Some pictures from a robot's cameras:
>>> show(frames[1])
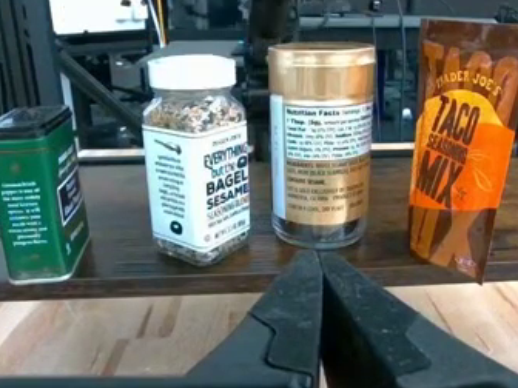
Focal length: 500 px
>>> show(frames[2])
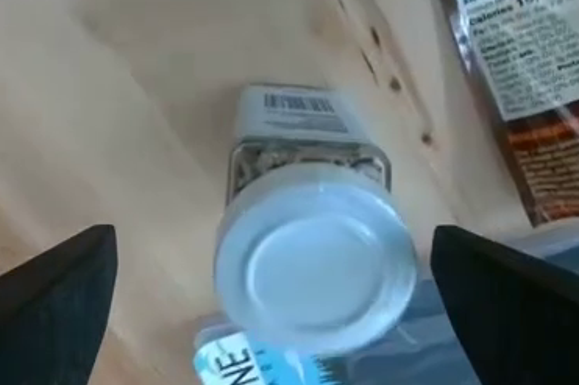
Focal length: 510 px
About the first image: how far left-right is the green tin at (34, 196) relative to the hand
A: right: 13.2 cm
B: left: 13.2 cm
B
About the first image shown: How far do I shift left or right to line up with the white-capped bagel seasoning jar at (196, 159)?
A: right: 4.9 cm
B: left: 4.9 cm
B
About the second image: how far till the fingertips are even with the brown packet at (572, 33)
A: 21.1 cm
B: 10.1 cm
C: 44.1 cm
B
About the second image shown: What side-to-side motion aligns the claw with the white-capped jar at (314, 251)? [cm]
right: 0.8 cm
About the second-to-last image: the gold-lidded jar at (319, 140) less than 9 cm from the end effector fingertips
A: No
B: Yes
A
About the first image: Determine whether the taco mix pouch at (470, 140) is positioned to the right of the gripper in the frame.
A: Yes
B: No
A
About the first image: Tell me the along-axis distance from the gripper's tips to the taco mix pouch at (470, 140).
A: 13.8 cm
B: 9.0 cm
A
